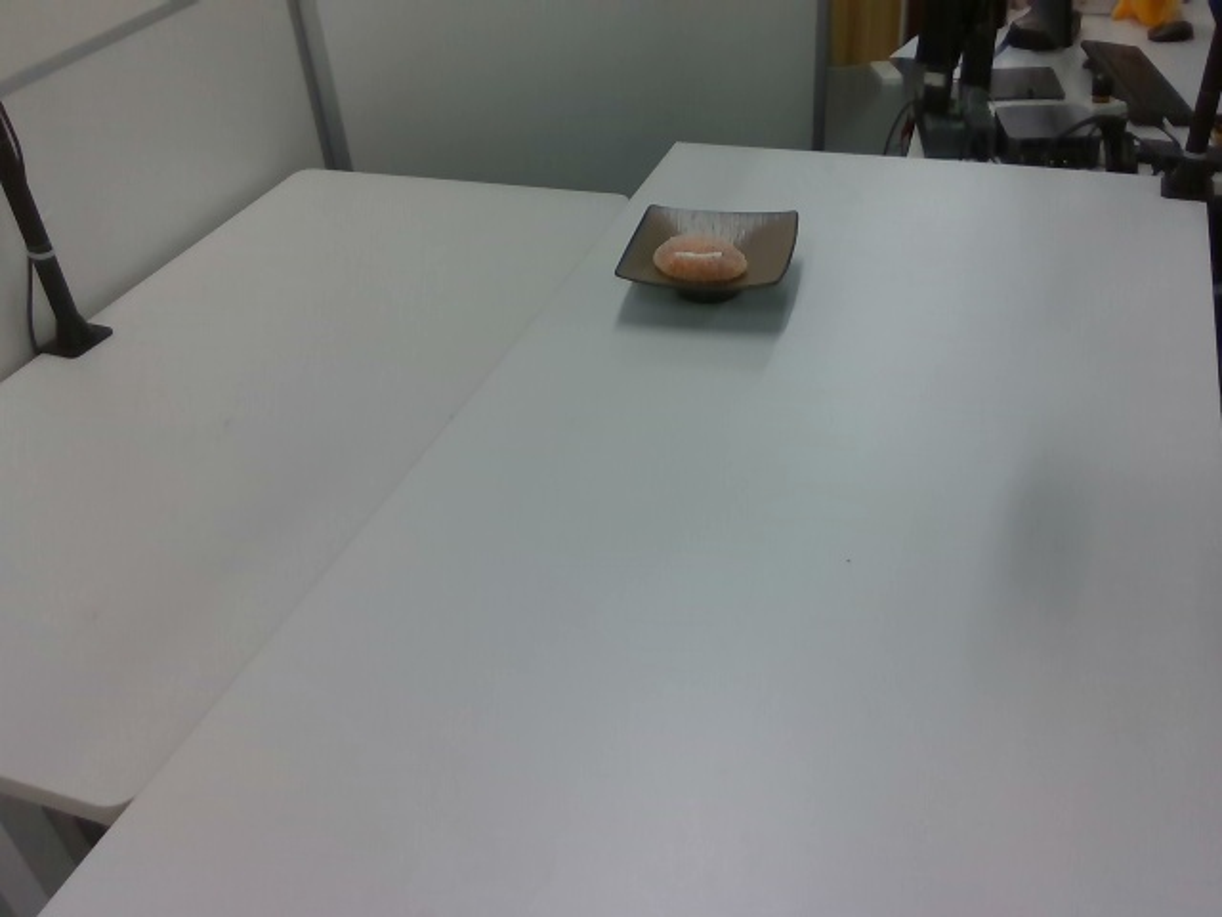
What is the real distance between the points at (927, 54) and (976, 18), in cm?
5.3
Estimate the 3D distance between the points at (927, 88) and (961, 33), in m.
0.050
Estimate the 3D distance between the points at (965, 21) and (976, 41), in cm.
8.2
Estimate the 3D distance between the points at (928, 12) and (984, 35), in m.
0.123
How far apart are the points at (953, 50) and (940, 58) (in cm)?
2.3
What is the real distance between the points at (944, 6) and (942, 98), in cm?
8.0
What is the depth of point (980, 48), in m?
1.042
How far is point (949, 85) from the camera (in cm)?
98.0
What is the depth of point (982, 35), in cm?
103.7
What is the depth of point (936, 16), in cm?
93.9
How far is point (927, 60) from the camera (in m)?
0.956
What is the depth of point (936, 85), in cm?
98.1
